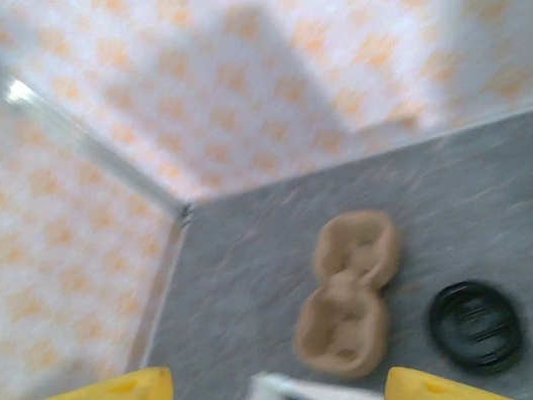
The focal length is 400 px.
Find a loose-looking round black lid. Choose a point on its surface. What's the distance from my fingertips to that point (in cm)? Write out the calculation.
Where the fingertips would meet: at (280, 386), depth: about 9.3 cm
Loose-looking round black lid: at (475, 326), depth: about 40.7 cm
Ahead = object depth - fingertip depth = 40.7 - 9.3 = 31.4 cm
Right of the fingertips: about 20.3 cm
Down from the fingertips: about 5.7 cm
Distance = sqrt(ahead^2 + right^2 + down^2) = sqrt(31.4^2 + 20.3^2 + 5.7^2) = 37.8 cm
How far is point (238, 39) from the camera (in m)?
0.562
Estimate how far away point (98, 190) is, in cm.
81.3
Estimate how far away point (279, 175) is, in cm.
78.9
